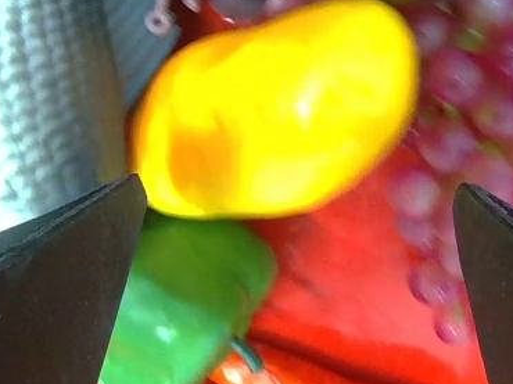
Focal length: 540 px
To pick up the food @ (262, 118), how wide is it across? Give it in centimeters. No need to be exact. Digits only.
5
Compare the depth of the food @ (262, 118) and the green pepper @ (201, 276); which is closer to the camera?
food
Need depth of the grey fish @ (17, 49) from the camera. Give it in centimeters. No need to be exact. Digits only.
14
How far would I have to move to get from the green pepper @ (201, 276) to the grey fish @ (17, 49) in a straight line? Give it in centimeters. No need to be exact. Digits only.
9
